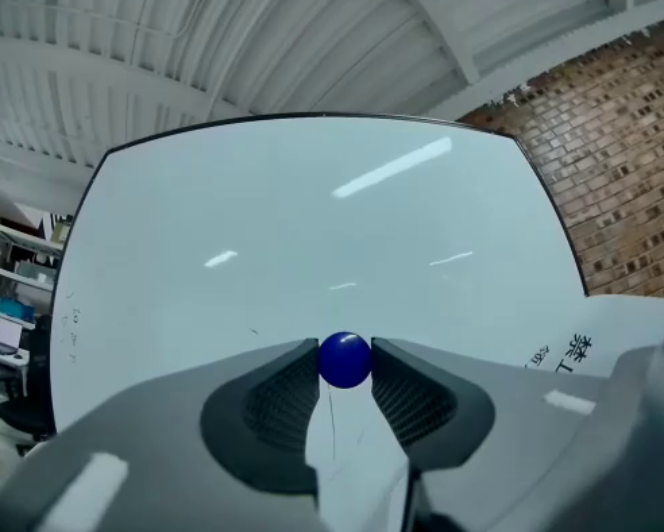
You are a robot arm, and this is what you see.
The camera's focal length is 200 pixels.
**The point at x=243, y=118 closer than 900 mm to the lens? (yes/no)**
yes

**Find any board. Give the pixel, then the depth in mm.**
x=304, y=220, 290 mm

**Give a pixel on the magnet, and its distance along the optical axis in mm.**
x=343, y=358, 105 mm

